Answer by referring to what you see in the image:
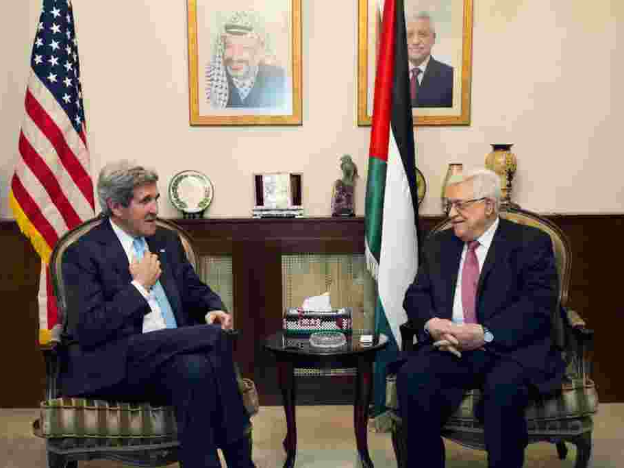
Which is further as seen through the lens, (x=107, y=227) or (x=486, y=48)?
(x=486, y=48)

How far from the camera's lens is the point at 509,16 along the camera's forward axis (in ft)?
14.7

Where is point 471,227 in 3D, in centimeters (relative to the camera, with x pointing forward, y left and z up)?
(331, -74, 3)

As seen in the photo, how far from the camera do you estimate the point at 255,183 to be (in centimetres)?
446

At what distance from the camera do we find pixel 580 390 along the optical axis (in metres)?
3.03

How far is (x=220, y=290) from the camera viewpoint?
450 cm

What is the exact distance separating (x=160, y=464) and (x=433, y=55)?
2.94 metres

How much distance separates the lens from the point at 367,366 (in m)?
3.34

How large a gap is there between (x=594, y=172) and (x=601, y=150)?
0.48 ft

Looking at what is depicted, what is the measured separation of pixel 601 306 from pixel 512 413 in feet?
6.00

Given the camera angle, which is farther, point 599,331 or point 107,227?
point 599,331

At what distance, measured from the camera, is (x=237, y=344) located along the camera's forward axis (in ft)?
14.6

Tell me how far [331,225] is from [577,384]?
185 cm

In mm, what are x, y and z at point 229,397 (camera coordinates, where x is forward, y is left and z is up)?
(2926, 337, -668)

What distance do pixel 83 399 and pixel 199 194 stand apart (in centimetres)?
185

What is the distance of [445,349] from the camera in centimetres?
316

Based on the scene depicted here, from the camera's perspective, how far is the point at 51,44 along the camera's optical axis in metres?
3.94

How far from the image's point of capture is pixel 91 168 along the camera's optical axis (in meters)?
4.54

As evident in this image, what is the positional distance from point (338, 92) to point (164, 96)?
1106mm

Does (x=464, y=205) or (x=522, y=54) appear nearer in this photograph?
(x=464, y=205)

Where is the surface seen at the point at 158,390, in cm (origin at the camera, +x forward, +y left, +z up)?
(294, 63, -65)
